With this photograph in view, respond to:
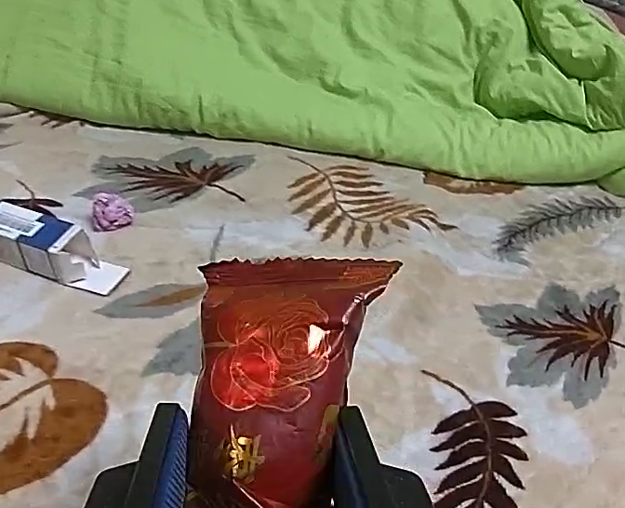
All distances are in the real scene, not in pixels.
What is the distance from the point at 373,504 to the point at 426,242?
1.234 ft

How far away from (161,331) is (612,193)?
22.52 inches

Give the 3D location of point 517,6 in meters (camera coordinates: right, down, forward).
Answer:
(0.286, -0.336, 0.694)

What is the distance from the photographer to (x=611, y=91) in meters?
0.598

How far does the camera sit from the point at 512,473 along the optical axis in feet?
0.944

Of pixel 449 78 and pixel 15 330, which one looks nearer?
pixel 15 330

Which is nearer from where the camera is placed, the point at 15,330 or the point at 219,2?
the point at 15,330

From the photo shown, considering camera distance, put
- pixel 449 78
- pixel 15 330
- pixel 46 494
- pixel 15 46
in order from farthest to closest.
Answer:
pixel 449 78
pixel 15 46
pixel 15 330
pixel 46 494

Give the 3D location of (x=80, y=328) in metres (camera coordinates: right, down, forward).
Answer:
(-0.146, 0.047, 0.339)

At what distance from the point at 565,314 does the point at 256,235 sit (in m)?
0.256

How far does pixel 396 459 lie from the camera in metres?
0.289

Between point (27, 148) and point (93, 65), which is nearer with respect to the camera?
point (27, 148)

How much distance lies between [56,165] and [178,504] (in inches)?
18.96

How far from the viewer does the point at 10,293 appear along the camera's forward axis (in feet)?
1.160

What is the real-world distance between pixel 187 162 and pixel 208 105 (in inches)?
3.09

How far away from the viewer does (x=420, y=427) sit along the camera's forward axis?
31.2 centimetres

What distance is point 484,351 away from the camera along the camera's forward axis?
37.3cm

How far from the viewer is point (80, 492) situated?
23.9 cm

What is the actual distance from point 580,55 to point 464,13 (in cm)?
15.9

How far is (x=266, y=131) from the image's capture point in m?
0.590

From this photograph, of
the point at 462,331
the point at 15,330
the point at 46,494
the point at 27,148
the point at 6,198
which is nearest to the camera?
the point at 46,494

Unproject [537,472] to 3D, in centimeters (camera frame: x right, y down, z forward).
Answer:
(13.0, 12.1, 29.0)

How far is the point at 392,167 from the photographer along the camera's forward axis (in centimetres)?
59.7
